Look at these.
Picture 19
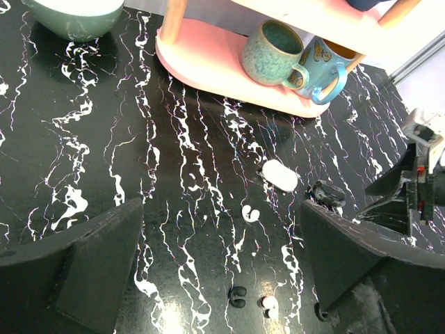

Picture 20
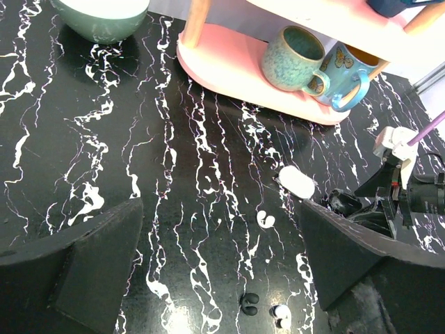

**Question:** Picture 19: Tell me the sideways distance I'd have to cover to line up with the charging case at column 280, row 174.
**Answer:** Right by 9.9 cm

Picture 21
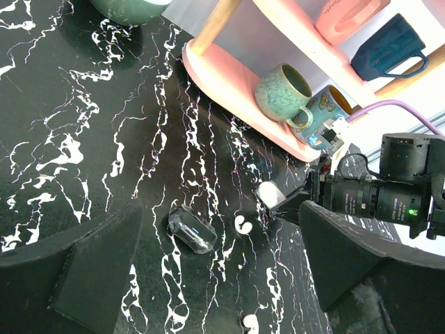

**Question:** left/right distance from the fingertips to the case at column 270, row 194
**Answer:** Right by 8.0 cm

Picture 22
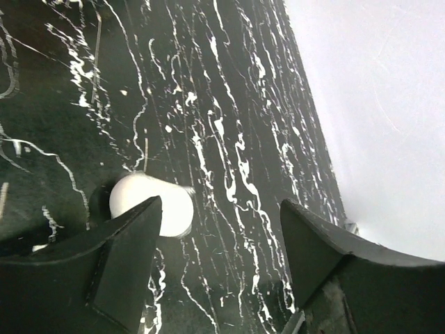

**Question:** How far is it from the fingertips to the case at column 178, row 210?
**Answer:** Approx. 6.4 cm

